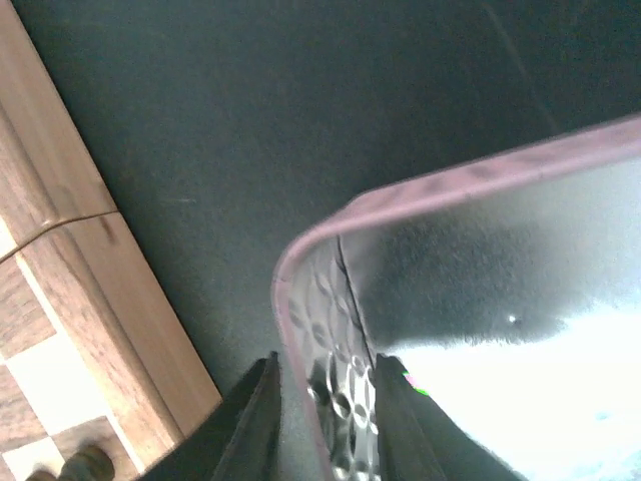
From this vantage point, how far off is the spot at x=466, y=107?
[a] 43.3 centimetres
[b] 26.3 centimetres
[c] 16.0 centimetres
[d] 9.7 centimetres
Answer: [d] 9.7 centimetres
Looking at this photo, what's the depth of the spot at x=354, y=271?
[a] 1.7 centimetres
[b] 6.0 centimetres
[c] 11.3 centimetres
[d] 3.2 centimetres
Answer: [c] 11.3 centimetres
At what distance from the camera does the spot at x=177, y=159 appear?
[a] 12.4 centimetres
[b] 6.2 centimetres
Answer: [a] 12.4 centimetres
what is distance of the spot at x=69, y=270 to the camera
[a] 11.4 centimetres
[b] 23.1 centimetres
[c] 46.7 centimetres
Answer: [a] 11.4 centimetres
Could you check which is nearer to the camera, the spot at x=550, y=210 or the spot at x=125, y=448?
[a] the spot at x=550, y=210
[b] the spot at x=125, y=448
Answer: [a] the spot at x=550, y=210
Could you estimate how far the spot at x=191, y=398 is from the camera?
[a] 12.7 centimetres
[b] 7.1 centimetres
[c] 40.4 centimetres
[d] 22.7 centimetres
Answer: [a] 12.7 centimetres
